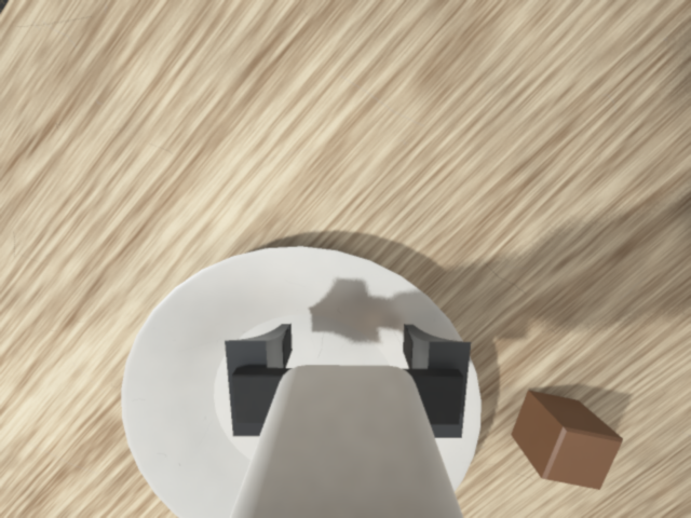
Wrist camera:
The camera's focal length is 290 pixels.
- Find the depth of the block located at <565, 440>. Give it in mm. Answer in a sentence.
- The range from the camera to the block located at <565, 440> is 159 mm.
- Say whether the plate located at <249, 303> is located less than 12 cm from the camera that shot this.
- no
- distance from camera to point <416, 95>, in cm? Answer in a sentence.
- Point <416, 95> lies at roughly 15.8 cm from the camera.
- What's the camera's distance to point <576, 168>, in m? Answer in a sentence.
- Point <576, 168> has a depth from the camera of 0.165 m.
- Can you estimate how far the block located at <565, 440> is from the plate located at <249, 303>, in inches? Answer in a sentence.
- The real-world distance between the plate located at <249, 303> and the block located at <565, 440> is approximately 7.4 in.
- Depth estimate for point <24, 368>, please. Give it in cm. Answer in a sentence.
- The estimated depth of point <24, 368> from the camera is 19.0 cm.
